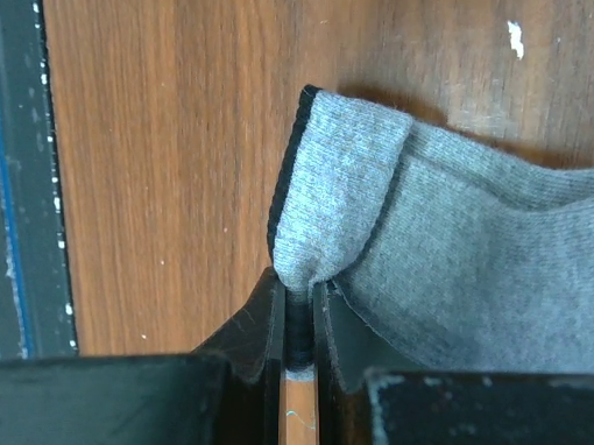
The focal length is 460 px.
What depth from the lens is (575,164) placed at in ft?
0.344

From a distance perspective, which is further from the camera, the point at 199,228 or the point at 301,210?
the point at 199,228

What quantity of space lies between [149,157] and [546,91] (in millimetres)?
157

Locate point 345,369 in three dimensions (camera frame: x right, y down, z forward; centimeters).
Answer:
(0.8, 2.3, 7.2)

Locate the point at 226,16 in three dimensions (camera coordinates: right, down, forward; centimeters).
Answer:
(-2.5, -7.2, 16.0)

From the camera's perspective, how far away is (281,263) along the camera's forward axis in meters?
0.126

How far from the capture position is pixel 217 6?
0.532 feet

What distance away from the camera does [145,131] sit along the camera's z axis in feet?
0.661

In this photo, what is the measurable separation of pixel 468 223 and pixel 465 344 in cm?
3.0

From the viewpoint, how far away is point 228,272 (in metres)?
0.186

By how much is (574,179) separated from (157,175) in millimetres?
160

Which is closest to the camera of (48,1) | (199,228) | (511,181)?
(511,181)

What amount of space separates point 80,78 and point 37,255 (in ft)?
0.415

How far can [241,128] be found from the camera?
0.166 metres

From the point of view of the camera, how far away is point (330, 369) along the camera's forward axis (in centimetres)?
7.2

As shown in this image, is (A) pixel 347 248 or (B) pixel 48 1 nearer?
(A) pixel 347 248

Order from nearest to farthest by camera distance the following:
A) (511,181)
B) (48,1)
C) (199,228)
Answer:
(511,181) → (199,228) → (48,1)

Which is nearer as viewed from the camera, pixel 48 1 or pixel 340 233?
pixel 340 233

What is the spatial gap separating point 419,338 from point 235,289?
0.087m

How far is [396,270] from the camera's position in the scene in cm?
12.2

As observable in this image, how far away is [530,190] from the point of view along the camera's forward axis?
0.344 ft

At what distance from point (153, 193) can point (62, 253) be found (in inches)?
4.04

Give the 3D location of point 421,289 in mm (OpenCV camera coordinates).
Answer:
(32, 17, 118)
